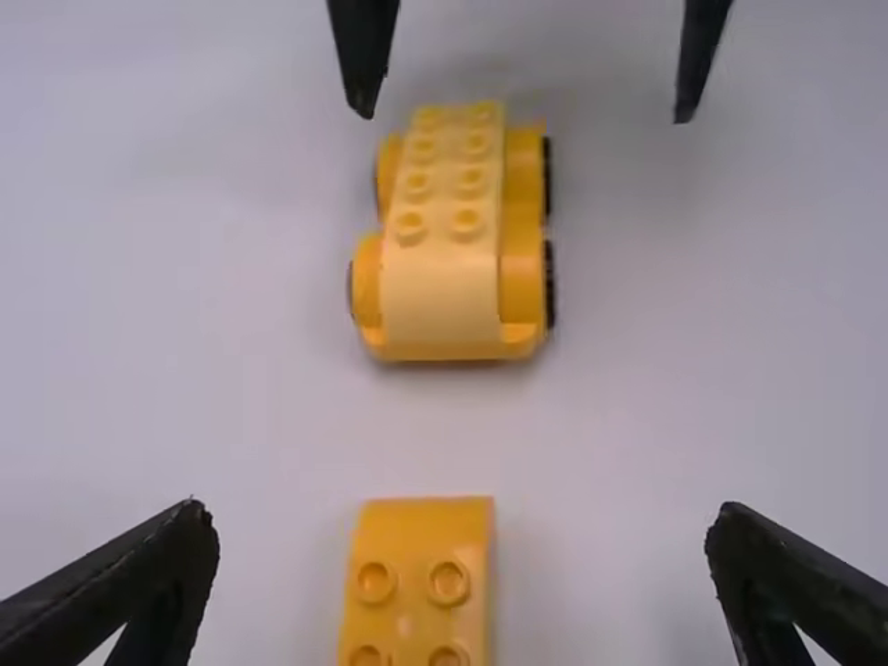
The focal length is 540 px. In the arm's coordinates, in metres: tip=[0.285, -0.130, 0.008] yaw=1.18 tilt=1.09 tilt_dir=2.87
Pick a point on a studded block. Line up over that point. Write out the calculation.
Studded block: at (416, 583)
Where the gripper would land: (487, 568)
Error right in the image ≈ -0.015 m
Error up in the image ≈ -0.002 m
Image right, in the arm's axes = (cos(yaw), sin(yaw)) = (cos(1.18), sin(1.18)) = (0.381, 0.925)
Image up, in the arm's axes = (-sin(yaw), cos(yaw)) = (-0.925, 0.381)
Move = error right × image right + error up × image up = -0.015 × (0.381, 0.925) + (-0.002) × (-0.925, 0.381) = (-0.004, -0.015) m
New position = tip + move = (0.285, -0.130) + (-0.004, -0.015) = (0.281, -0.145) m
Length of the move = √((-0.004)² + (-0.015)²) = 0.016 m
Lined up before moving (within 0.02 m)? 0.016 < 0.02, so yes
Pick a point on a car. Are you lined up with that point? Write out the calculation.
Car: at (446, 251)
Where the gripper would land: (487, 568)
Error right in the image ≈ -0.005 m
Error up in the image ≈ 0.075 m
Image right, in the arm's axes = (cos(yaw), sin(yaw)) = (cos(1.18), sin(1.18)) = (0.381, 0.925)
Image up, in the arm's axes = (-sin(yaw), cos(yaw)) = (-0.925, 0.381)
Move = error right × image right + error up × image up = -0.005 × (0.381, 0.925) + 0.075 × (-0.925, 0.381) = (-0.071, 0.024) m
New position = tip + move = (0.285, -0.130) + (-0.071, 0.024) = (0.214, -0.106) m
Length of the move = √((-0.071)² + 0.024²) = 0.075 m
Lined up (within 0.02 m)? 0.075 ≥ 0.02, so no
